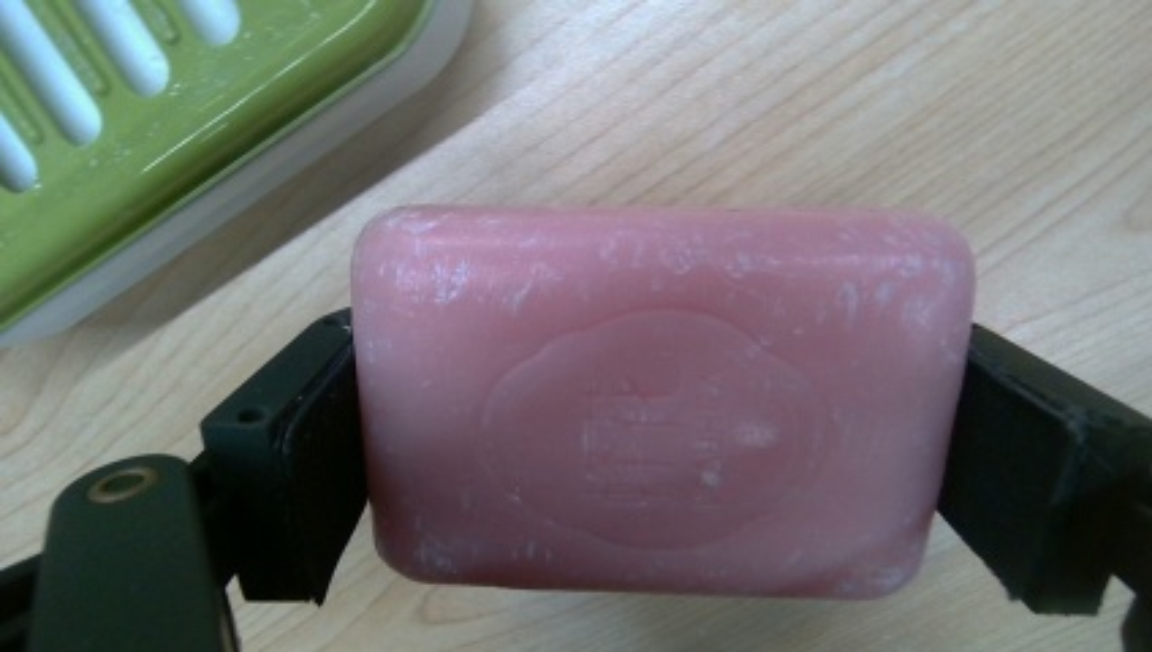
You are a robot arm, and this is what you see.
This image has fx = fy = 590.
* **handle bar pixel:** Not found
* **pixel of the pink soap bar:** x=664, y=400
